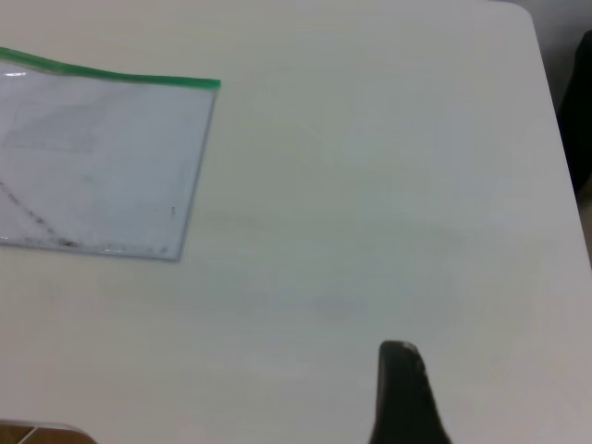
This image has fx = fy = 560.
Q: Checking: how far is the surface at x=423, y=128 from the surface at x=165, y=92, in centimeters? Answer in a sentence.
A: My estimate is 28.6 centimeters.
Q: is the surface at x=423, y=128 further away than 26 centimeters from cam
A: yes
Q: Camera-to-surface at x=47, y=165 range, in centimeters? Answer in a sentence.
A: It's 57.3 centimeters away.
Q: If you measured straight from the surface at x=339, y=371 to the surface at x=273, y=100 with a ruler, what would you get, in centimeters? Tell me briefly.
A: 30.9 centimeters or so.
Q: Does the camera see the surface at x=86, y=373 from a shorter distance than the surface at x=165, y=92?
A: yes
